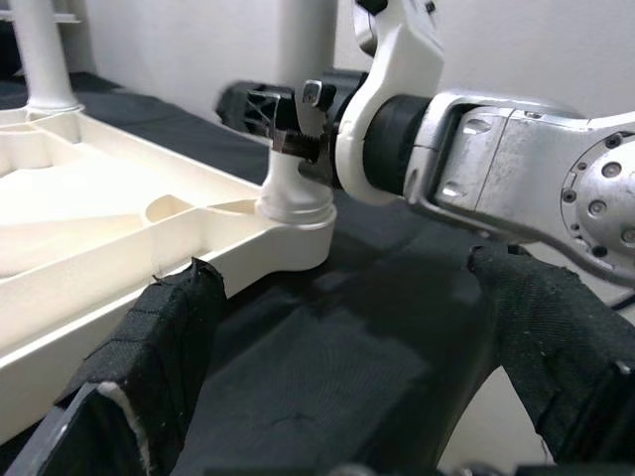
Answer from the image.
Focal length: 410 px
The depth of the spot at pixel (213, 390) is 0.212 meters.
distance from the spot at pixel (551, 415) to the spot at pixel (71, 164) is roughly 0.472 meters
For the spot at pixel (25, 339) versus the spot at pixel (551, 415), closer to the camera is the spot at pixel (551, 415).
The spot at pixel (342, 179) appears at a camera distance of 0.200 meters.
The distance from the camera to the spot at pixel (239, 444) is 0.191 meters.
The distance from the camera to the spot at pixel (71, 164) is 0.419 meters.
From the lens, the spot at pixel (482, 191) is about 0.151 meters away.
